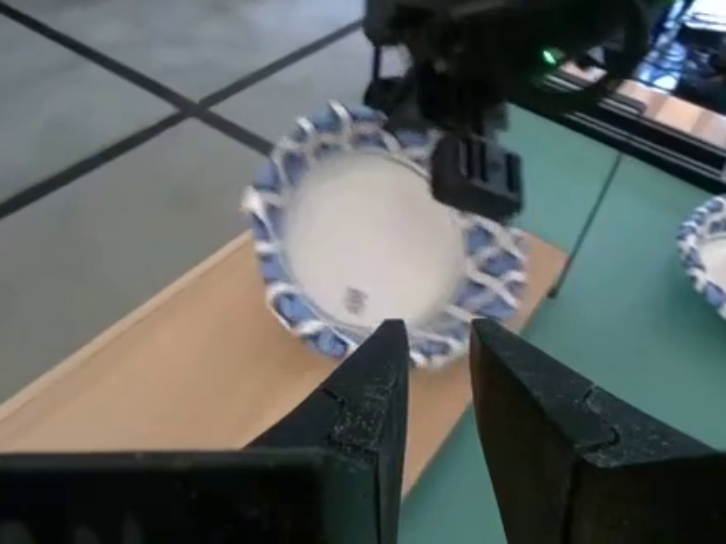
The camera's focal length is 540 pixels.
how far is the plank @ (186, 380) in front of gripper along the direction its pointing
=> 18.6 centimeters
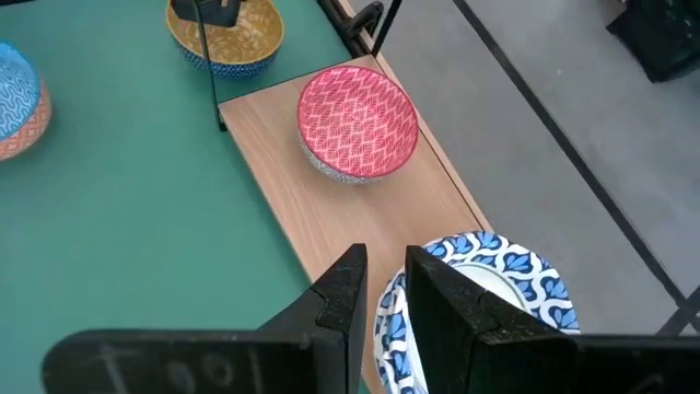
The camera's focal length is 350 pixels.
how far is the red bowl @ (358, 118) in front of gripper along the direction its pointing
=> 28.9 centimeters
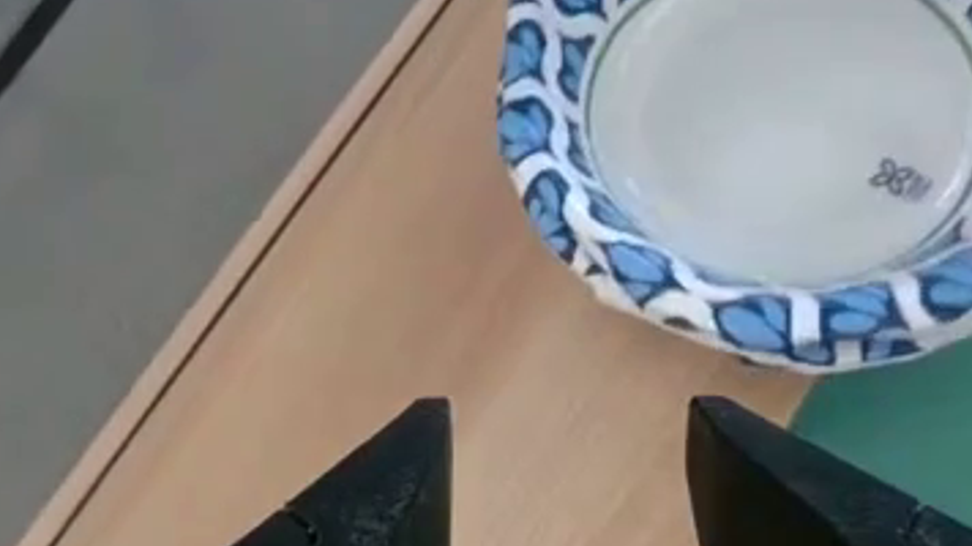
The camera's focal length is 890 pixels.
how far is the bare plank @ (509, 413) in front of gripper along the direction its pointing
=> 18.1 centimeters
